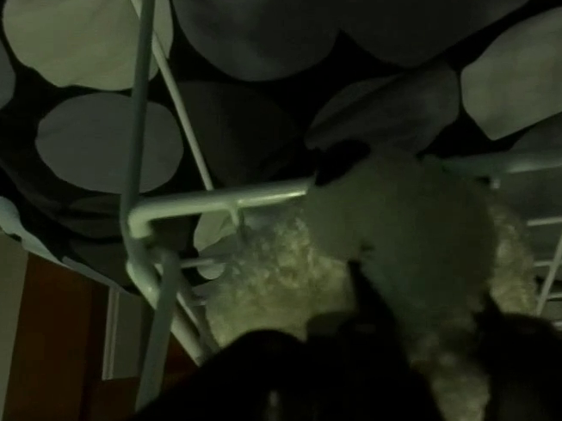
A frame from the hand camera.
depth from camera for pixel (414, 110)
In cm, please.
Pixel (414, 110) sits about 36.6 cm away.
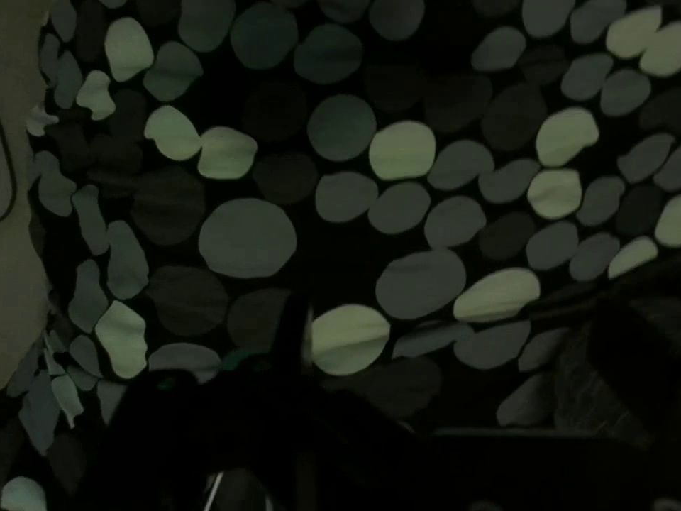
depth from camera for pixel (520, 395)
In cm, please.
Pixel (520, 395) sits about 59.9 cm away.
